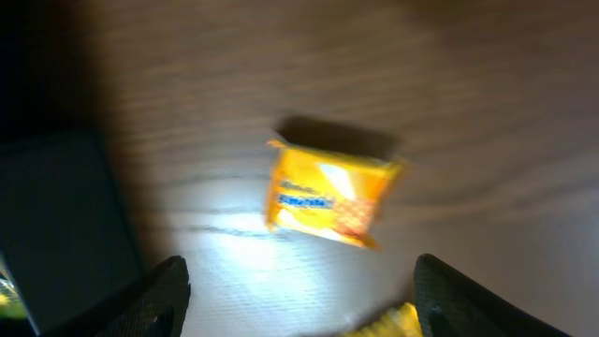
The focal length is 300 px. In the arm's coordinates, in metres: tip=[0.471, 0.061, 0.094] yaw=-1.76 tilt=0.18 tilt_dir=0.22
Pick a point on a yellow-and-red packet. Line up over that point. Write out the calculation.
Yellow-and-red packet: pixel (329, 185)
Spot straight below the gripper: (307, 192)
Offset right in the image ≈ 0.011 m
Offset up in the image ≈ 0.004 m
Image right, in the arm's axes = (cos(yaw), sin(yaw)) = (cos(-1.76), sin(-1.76)) = (-0.188, -0.982)
Image up, in the arm's axes = (-sin(yaw), cos(yaw)) = (0.982, -0.188)
Move = offset right * image right + offset up * image up = 0.011 * (-0.188, -0.982) + 0.004 * (0.982, -0.188) = (0.002, -0.012) m
Goal = tip + move = (0.471, 0.061) + (0.002, -0.012) = (0.473, 0.049) m
Length of the move = sqrt(0.002^2 + (-0.012)^2) = 0.012 m
Lined up to begin with (within 0.02 m)? 0.012 < 0.02, so yes
